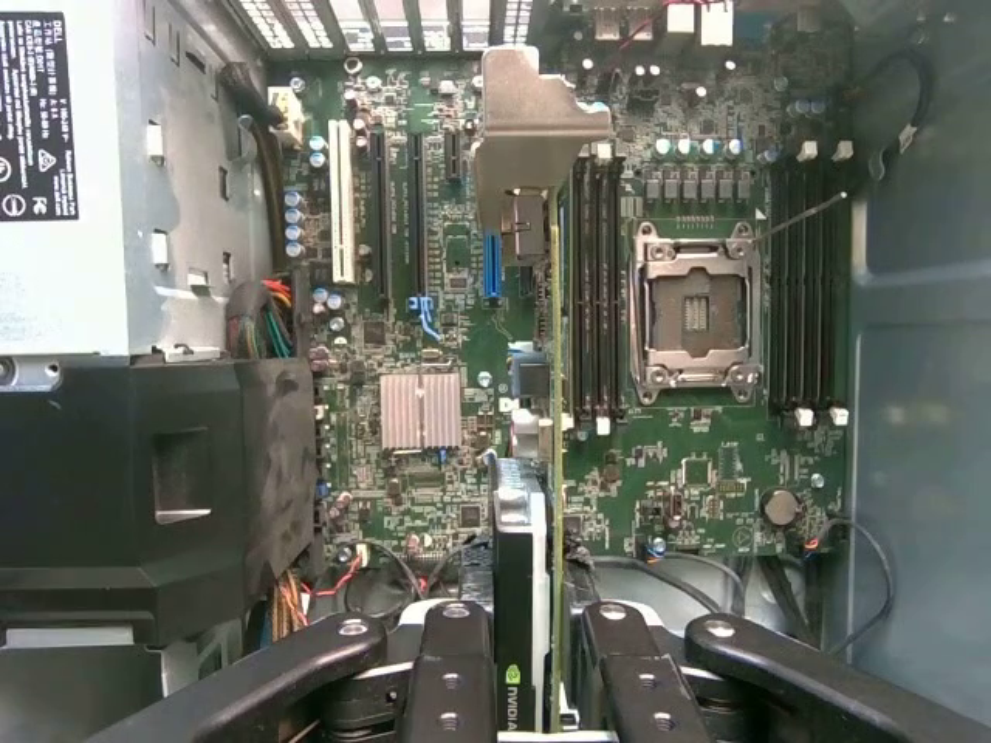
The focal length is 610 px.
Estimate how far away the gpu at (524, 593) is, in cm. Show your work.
Real size ~ 1.1 cm
Edges: (492, 595), (548, 593)
Size in pixels = sqrt((548 - 492)**2 + (595 - 593)**2) = 56 px
Depth = focal length * real size / size in pixels = 610 * 1.1 / 56 = 12.0 cm
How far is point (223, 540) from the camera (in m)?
0.23
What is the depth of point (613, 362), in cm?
34.5
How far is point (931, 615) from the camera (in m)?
0.29
